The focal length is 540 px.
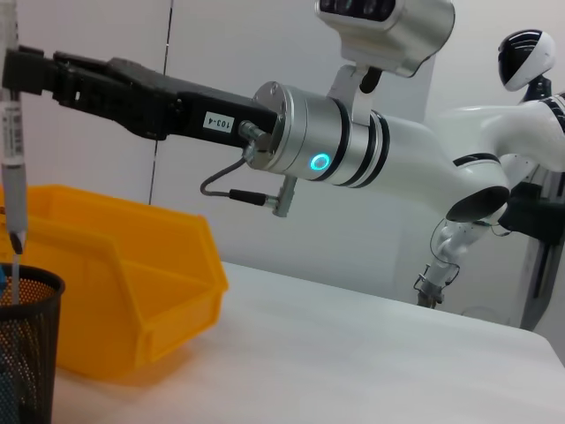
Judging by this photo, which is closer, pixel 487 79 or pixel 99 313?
pixel 99 313

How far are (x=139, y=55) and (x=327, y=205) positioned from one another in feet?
1.168

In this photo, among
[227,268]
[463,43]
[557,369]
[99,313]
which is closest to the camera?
[99,313]

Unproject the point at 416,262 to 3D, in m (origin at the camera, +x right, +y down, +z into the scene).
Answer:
(0.575, 0.200, 2.223)

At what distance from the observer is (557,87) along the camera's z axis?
2.115 metres

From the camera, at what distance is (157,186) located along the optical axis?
0.846 meters

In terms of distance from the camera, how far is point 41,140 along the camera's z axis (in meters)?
0.853

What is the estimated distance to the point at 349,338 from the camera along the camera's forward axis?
0.591m

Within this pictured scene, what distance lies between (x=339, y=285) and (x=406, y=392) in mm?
327

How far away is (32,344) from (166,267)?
22.2 cm

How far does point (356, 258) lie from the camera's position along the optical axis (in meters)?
0.797

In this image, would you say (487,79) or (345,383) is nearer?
(345,383)

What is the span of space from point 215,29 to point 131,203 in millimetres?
371

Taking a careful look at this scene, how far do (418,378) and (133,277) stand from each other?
29.3 centimetres

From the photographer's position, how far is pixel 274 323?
0.603 meters

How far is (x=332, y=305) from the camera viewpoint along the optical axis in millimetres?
695

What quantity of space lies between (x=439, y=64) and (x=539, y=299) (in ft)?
3.190

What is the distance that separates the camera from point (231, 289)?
0.699 metres

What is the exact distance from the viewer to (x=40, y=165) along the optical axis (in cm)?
86.0

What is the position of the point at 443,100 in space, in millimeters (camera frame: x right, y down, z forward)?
(666, -456, 2161)

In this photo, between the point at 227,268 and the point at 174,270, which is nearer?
the point at 174,270

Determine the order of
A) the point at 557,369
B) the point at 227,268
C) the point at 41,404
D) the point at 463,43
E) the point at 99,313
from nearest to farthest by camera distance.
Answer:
the point at 41,404, the point at 99,313, the point at 557,369, the point at 227,268, the point at 463,43

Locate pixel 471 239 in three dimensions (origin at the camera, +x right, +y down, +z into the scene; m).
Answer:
(0.629, 0.082, 1.746)
